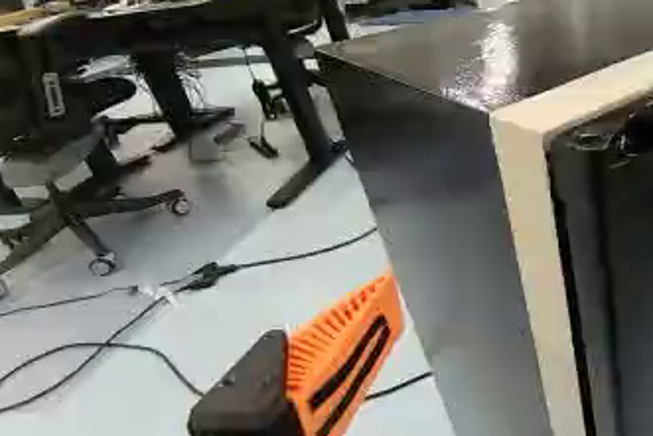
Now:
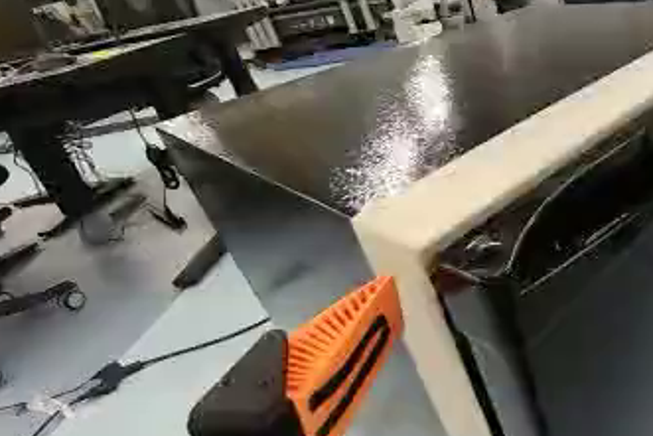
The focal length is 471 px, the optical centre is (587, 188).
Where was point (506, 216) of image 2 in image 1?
[604, 119]
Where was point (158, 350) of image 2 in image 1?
[251, 257]
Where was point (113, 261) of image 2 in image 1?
[215, 178]
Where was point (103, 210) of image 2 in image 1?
[208, 134]
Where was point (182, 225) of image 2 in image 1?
[275, 155]
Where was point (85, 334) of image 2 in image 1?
[190, 236]
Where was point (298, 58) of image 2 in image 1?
[383, 15]
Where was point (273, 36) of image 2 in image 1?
out of view
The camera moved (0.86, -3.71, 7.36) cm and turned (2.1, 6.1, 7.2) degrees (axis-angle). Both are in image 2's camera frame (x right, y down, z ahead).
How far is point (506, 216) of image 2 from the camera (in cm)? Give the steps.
Same point in image 1: (604, 119)
Lens distortion: small
Corrected for the turn = (604, 119) rotated by (-2.1, -6.1, -7.2) degrees = (546, 138)
Parallax in y = 138 - 216 = -78 px
Pixels from centre = 138 - 188 = -50 px
Depth = (focal length * move down - pixels from centre * move ahead) / parallax = (471 * (-3.71) - (-50) * 7.36) / (-78) = (-1747.41 - (-368)) / (-78) = -1379.41 / (-78) = 17.7 cm
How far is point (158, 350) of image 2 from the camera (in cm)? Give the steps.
Same point in image 1: (251, 257)
Lens distortion: too large to triangulate
Depth ~ 134.2 cm
